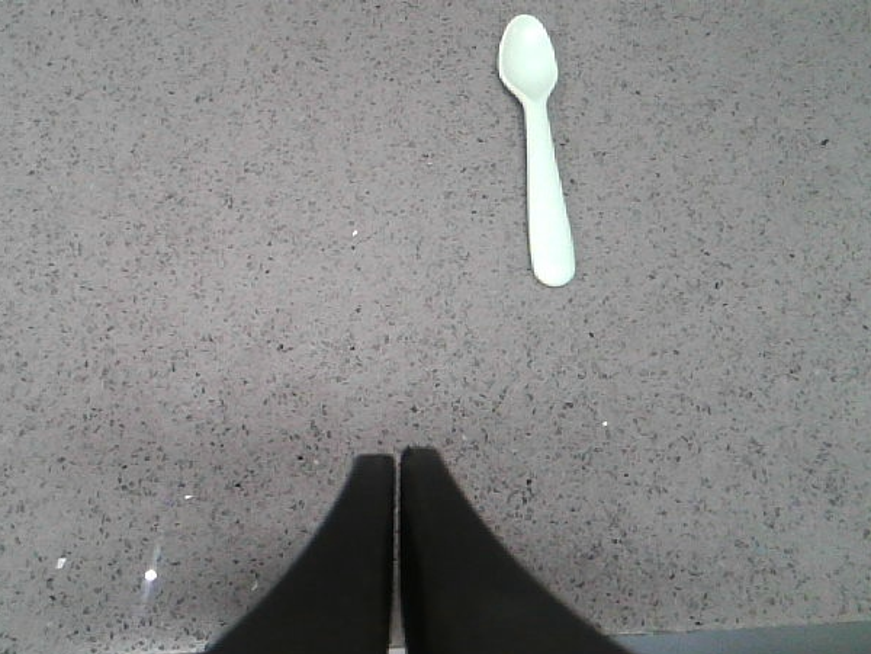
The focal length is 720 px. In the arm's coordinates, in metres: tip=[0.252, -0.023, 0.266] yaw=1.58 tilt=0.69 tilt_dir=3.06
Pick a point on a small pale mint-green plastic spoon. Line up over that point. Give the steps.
Small pale mint-green plastic spoon: at (527, 51)
Where the gripper would land: (349, 531)
Offset right in the image ≈ 0.093 m
Offset up in the image ≈ 0.254 m
Image right, in the arm's axes = (cos(yaw), sin(yaw)) = (cos(1.58), sin(1.58)) = (-0.009, 1.000)
Image up, in the arm's axes = (-sin(yaw), cos(yaw)) = (-1.000, -0.009)
Move = offset right × image right + offset up × image up = 0.093 × (-0.009, 1.000) + 0.254 × (-1.000, -0.009) = (-0.255, 0.091) m
Target = tip + move = (0.252, -0.023) + (-0.255, 0.091) = (-0.003, 0.068) m
Length of the move = √((-0.255)² + 0.091²) = 0.271 m
Lined up to begin with (within 0.02 m)? 0.271 ≥ 0.02, so no
